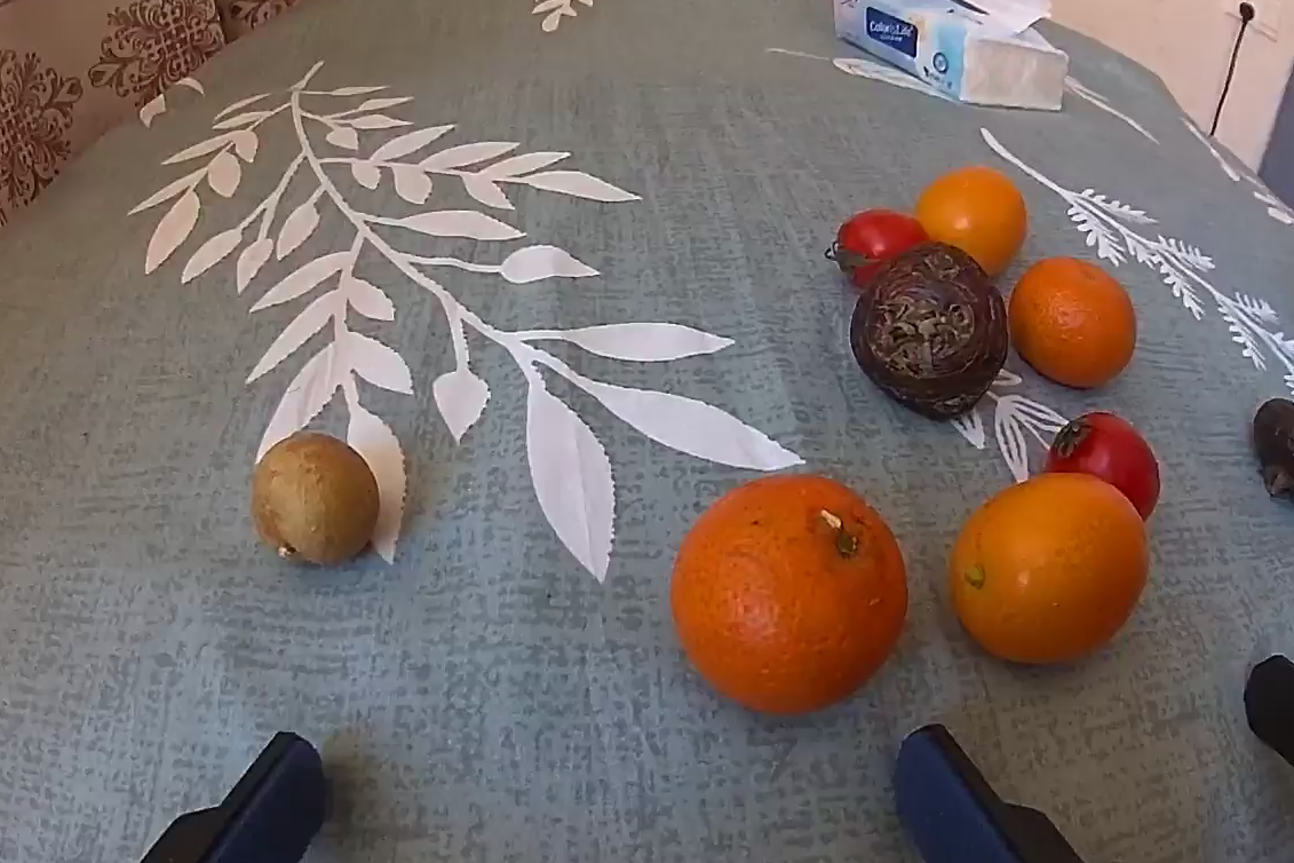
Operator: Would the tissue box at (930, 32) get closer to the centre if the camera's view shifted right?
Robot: yes
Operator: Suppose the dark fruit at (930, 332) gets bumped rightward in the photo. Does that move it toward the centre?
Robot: no
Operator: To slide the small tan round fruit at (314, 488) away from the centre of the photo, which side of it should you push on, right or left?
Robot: right
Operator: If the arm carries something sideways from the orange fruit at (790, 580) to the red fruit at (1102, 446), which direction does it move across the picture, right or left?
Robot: right
